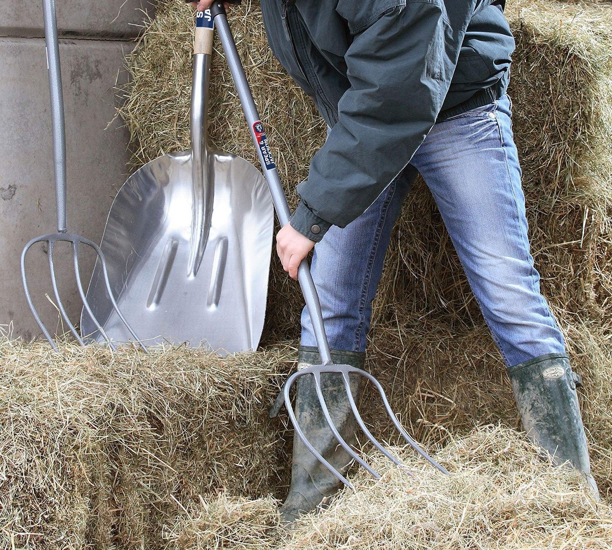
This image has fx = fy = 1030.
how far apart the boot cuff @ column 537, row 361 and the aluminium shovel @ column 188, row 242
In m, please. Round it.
approx. 0.9 meters
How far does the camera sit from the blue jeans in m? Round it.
approx. 1.9 meters
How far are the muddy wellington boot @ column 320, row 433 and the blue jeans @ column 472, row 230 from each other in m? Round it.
approx. 0.5 meters
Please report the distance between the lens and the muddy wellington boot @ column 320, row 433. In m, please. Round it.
approx. 2.1 meters
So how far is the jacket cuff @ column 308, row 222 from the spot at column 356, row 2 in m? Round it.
approx. 0.4 meters
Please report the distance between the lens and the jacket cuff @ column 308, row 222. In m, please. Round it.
approx. 1.8 meters
